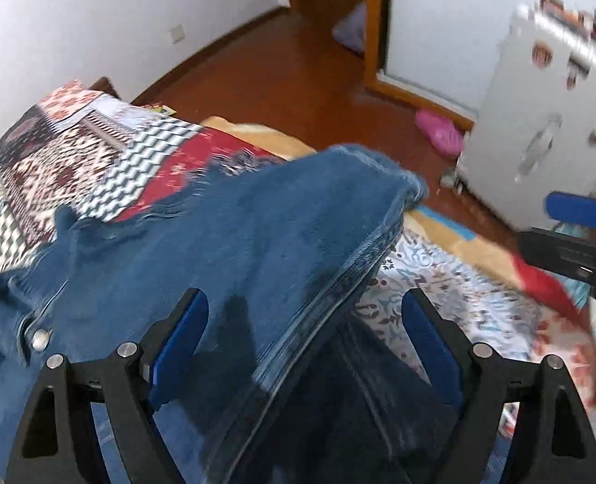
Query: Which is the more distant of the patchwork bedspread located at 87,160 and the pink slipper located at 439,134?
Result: The pink slipper is the farther one.
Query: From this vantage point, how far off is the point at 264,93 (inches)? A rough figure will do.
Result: Depth: 45 in.
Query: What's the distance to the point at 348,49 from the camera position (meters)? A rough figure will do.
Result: Its depth is about 1.24 m.
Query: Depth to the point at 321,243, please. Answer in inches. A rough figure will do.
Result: Approximately 7 in.
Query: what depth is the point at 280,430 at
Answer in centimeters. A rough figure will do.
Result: The camera is 13 cm from the point at 280,430.
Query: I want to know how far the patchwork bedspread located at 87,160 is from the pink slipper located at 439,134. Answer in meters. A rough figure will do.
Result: About 1.02 m apart.
